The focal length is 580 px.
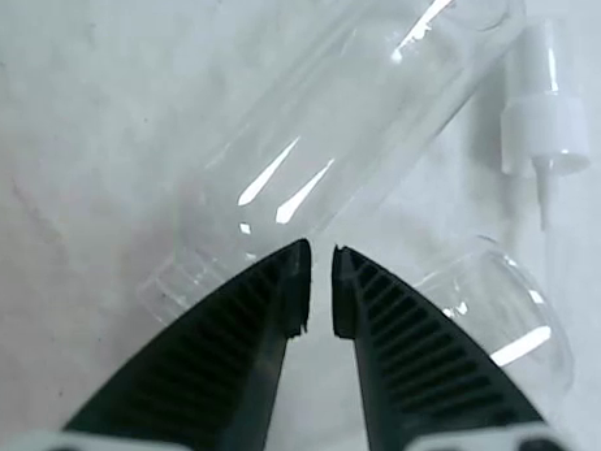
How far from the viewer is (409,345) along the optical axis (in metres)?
0.103

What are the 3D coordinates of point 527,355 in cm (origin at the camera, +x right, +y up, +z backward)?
(6.3, -3.6, -16.0)

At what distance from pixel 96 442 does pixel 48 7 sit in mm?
147

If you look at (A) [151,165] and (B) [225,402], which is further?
(A) [151,165]

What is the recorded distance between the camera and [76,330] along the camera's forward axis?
0.163m

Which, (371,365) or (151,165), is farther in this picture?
(151,165)

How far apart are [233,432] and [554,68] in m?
0.145

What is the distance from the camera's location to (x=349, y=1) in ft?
0.593

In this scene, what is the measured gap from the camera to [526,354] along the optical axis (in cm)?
16.0

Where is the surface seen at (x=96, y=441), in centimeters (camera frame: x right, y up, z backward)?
(-2.6, -2.8, -8.0)

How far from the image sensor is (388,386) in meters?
0.094

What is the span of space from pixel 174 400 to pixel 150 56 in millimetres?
118

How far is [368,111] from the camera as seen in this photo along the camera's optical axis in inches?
6.83

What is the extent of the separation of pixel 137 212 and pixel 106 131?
2.6 centimetres

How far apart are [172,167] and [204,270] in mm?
32

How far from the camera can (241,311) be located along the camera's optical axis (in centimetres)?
11.6

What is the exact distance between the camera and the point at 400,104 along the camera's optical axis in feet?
0.570

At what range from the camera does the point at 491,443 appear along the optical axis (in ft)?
0.255

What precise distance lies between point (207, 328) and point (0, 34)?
12.5 cm

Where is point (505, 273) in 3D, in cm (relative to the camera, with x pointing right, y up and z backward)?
(5.8, -1.4, -16.3)
